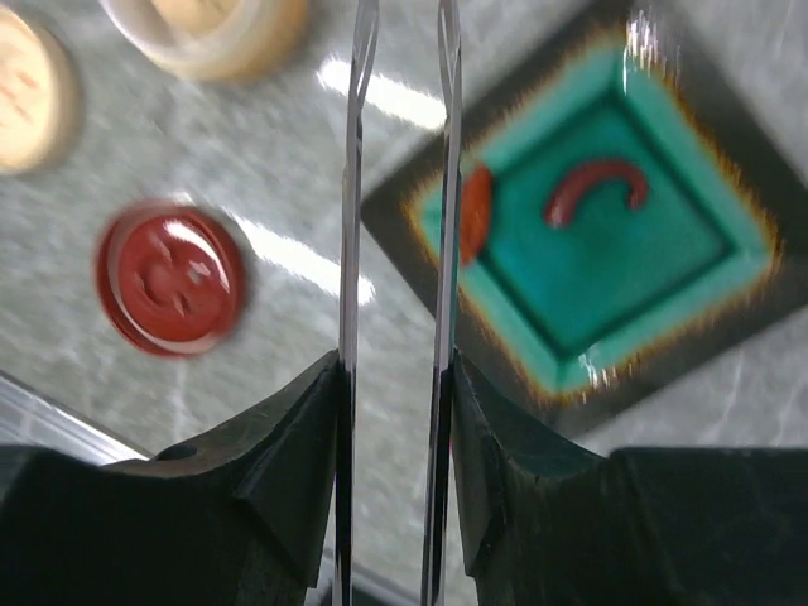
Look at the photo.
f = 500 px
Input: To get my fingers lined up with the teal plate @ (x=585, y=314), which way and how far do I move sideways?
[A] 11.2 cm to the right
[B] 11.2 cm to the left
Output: A
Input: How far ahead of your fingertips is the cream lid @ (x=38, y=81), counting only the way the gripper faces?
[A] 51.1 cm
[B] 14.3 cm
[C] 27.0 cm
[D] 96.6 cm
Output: C
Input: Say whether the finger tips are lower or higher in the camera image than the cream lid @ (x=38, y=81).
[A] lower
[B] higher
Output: A
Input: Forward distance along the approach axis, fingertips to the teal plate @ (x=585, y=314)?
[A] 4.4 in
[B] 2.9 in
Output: A
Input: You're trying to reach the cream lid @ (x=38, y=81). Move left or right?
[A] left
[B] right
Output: A
